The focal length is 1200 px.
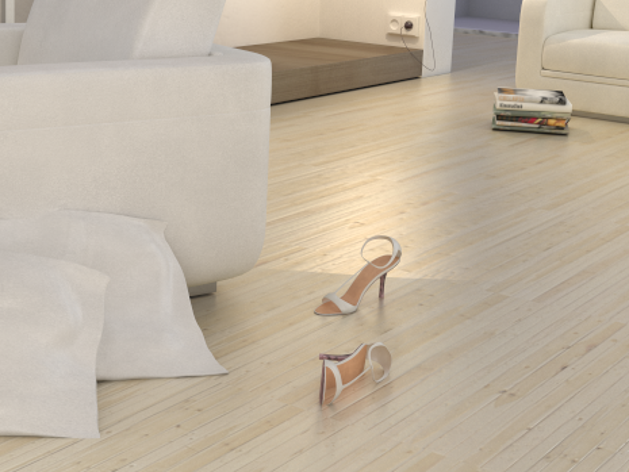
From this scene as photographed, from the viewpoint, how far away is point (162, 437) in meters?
2.13

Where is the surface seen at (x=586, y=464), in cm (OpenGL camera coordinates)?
(47, -39, -213)

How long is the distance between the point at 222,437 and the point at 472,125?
3420 millimetres

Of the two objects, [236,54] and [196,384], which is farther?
[236,54]

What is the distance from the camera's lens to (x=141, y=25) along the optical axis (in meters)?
2.64

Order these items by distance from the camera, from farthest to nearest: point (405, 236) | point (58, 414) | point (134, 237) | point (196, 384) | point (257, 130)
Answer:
point (405, 236) > point (257, 130) > point (134, 237) > point (196, 384) > point (58, 414)

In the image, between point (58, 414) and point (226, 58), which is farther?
point (226, 58)

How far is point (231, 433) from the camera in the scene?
2164 millimetres

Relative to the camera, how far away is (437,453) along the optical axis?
2135 mm

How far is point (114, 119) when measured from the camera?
2.48m

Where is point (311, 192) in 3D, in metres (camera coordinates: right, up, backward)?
(-0.01, 0.14, -3.95)

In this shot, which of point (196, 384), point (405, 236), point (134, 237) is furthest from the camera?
point (405, 236)

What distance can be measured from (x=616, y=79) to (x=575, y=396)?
341 centimetres

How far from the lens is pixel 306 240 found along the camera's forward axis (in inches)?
134

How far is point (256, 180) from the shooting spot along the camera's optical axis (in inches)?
109

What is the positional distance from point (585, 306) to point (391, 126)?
2.37 metres

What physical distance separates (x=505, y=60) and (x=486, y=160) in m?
3.31

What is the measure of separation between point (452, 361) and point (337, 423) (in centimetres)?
42

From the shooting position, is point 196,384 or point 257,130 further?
point 257,130

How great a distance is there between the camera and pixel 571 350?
266 centimetres

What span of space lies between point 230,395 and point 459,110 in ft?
11.9

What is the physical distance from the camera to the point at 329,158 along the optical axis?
4.49 meters

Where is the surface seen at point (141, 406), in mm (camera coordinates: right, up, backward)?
(-322, -315, -2254)
